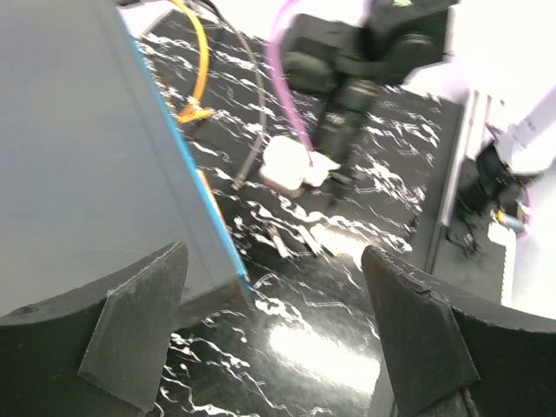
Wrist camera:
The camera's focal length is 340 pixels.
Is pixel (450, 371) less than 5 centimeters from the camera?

No

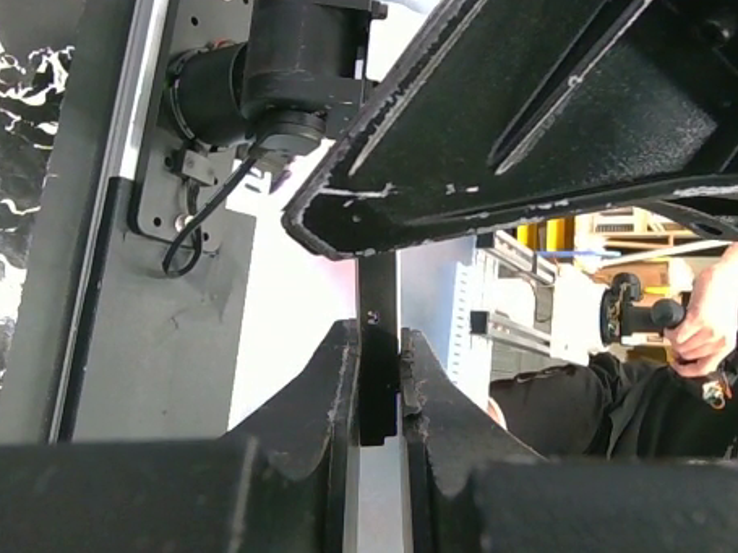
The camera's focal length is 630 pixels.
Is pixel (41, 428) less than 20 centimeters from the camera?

No

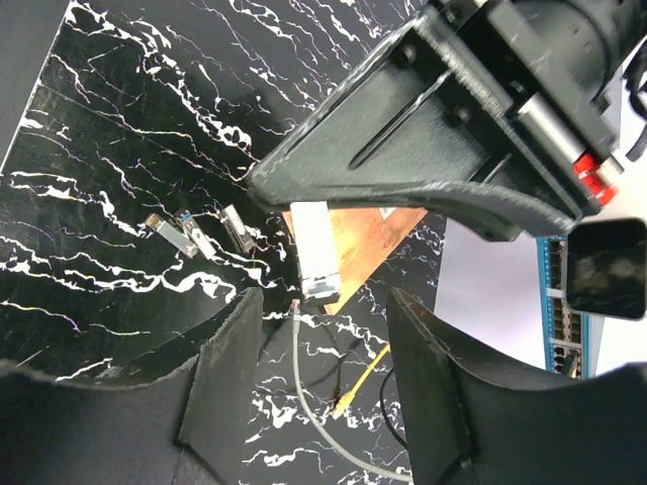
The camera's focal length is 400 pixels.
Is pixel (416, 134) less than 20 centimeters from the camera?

Yes

